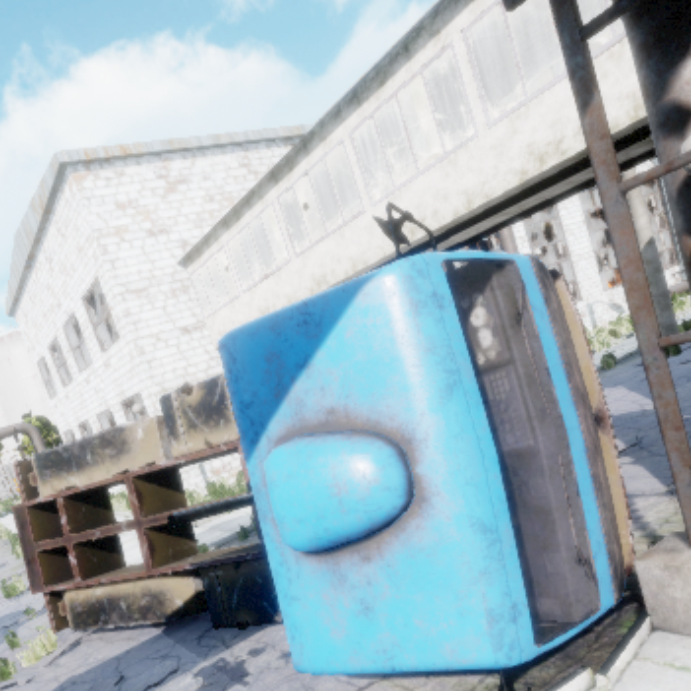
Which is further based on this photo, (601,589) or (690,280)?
(690,280)

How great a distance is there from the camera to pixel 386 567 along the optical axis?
164 inches

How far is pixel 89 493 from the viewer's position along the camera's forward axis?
913 cm

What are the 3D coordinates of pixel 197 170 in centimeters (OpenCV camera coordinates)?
(-511, -570, 2248)

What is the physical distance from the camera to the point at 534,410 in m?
4.90

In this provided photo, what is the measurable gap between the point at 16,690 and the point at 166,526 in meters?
2.93

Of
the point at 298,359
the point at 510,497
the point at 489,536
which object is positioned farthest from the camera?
the point at 510,497

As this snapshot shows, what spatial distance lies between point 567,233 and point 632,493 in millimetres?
26728

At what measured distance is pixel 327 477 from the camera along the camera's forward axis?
13.5ft

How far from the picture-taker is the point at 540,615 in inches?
191

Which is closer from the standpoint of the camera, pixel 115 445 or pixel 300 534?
pixel 300 534

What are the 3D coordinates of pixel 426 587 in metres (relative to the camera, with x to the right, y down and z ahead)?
(0.54, 1.63, 4.04)

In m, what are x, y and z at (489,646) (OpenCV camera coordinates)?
(0.93, 1.96, 3.87)

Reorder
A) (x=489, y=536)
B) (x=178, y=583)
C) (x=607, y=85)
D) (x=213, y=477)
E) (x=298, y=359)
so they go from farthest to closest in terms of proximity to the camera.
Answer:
(x=213, y=477)
(x=607, y=85)
(x=178, y=583)
(x=298, y=359)
(x=489, y=536)

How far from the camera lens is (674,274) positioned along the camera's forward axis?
37263 millimetres

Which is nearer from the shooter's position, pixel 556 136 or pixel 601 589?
pixel 601 589

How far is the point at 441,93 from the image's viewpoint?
15676 mm

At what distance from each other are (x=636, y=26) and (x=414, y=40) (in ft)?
23.5

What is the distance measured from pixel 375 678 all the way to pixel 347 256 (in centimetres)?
1055

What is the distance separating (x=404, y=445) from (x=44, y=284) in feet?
87.6

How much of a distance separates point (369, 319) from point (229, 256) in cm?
1518

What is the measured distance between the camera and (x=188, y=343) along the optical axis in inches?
824

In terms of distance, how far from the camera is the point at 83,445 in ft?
28.8
